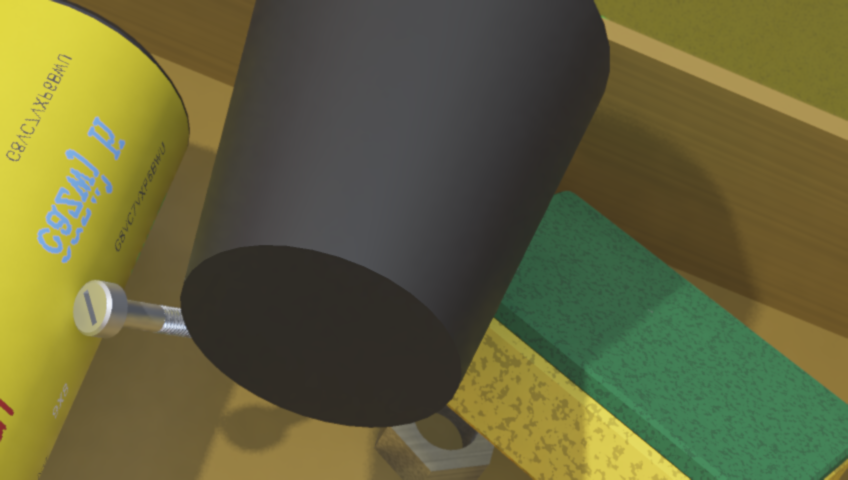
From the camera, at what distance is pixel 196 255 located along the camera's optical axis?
323 mm

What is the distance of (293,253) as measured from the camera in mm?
309

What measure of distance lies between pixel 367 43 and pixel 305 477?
0.12 meters

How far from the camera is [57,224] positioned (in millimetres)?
351

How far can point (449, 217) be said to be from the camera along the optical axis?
319mm

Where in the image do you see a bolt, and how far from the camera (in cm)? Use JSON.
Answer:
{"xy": [114, 312], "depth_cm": 34.6}

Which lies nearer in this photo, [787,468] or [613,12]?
[787,468]

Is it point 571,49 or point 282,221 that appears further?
point 571,49

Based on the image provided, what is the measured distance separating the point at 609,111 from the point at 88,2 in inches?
5.43

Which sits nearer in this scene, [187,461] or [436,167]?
[436,167]

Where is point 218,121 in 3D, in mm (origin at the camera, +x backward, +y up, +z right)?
(-452, 31, -54)

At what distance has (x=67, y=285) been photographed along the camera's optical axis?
1.151 ft

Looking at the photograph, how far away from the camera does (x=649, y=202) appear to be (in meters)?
0.45

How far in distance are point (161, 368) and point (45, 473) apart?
3.9 centimetres

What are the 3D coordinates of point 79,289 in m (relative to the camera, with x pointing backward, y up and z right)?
(-0.354, -0.010, -0.071)

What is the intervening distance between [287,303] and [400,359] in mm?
24

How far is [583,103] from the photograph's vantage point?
0.36 metres

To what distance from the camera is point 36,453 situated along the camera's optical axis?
13.52 inches
